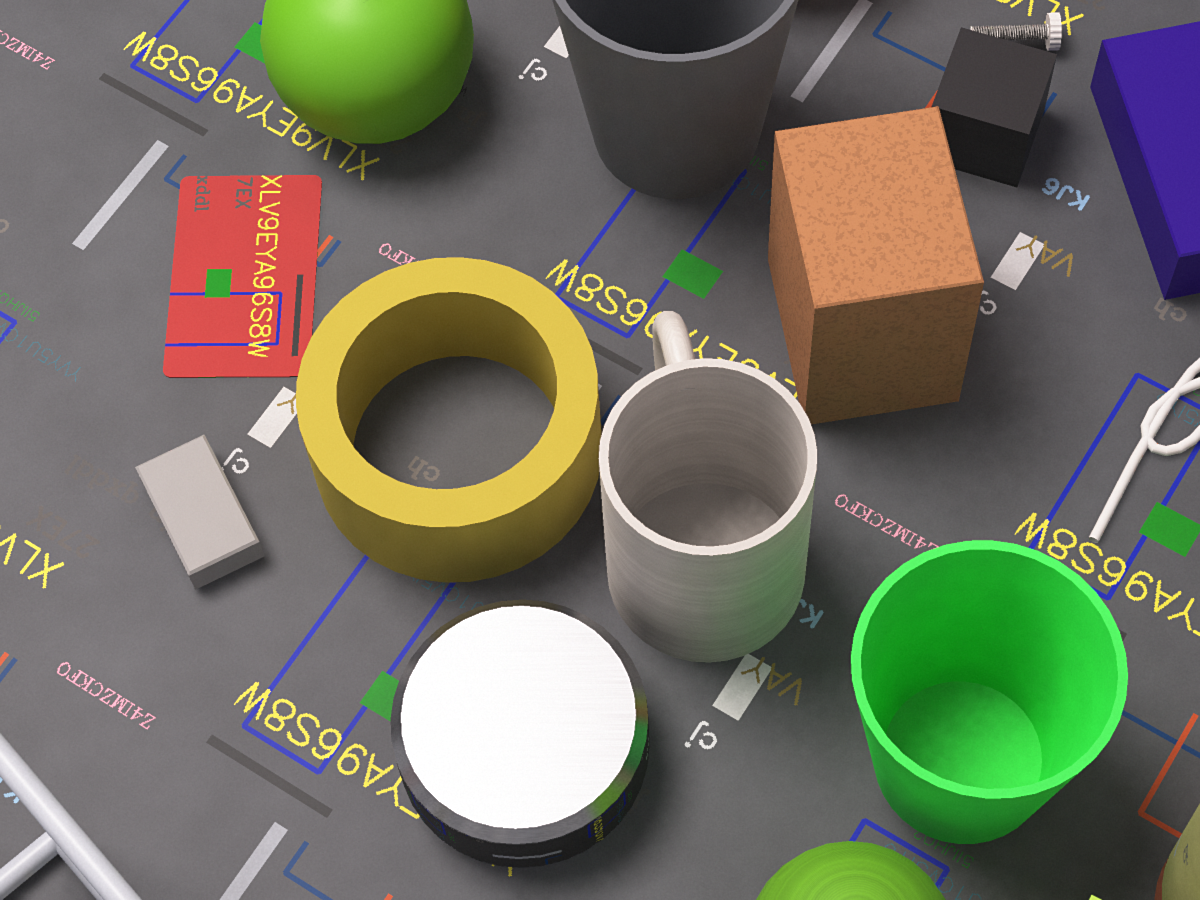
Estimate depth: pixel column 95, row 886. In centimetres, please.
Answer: Looks like 74.3 cm.
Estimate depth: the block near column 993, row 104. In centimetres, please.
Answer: Looks like 93.0 cm.
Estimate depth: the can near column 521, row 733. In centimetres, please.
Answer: Looks like 83.3 cm.
